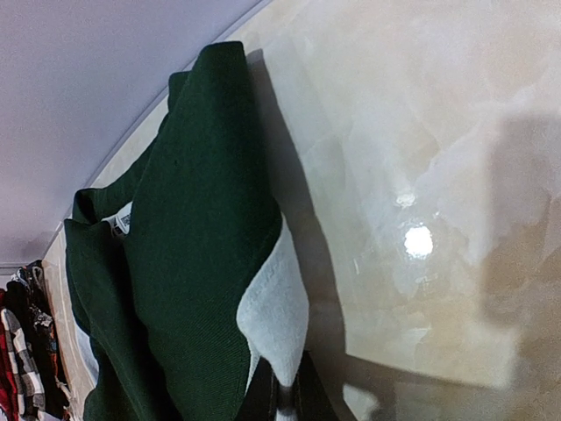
Operator: Find the depth of point <216, 388>. (in centimeters) Tell me briefly.
Robot: Close to 11.5 cm.
Operator: Find the depth of point <97, 403>. (in centimeters) Answer in a sentence.
Robot: The depth is 15.6 cm.
Operator: So how far away from us is point <147, 410> in this picture in centimeters? Tell me briefly.
Robot: Around 13.4 cm.
Operator: Estimate the camera's range to point <393, 339>. (in centimeters) Answer in a sentence.
Robot: It's about 8.0 cm away.
